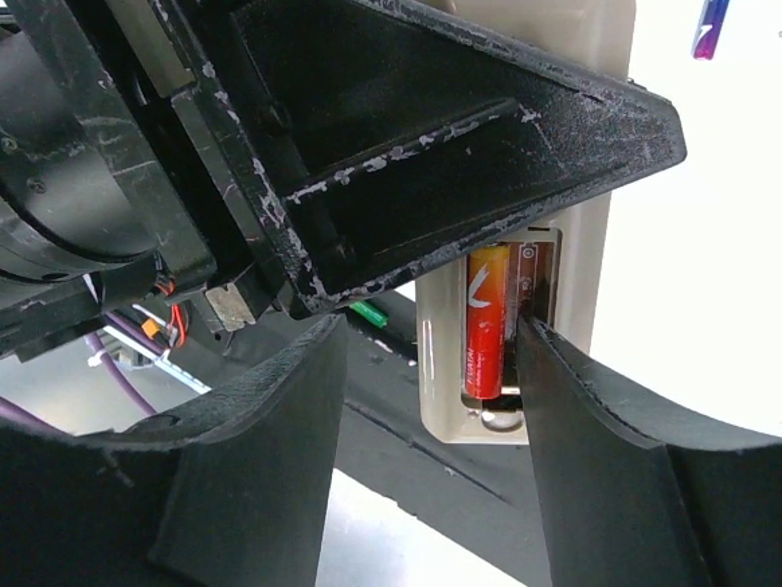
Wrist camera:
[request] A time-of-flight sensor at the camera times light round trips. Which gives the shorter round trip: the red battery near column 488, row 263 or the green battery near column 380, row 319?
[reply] the red battery
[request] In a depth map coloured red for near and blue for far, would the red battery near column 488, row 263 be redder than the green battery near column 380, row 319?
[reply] yes
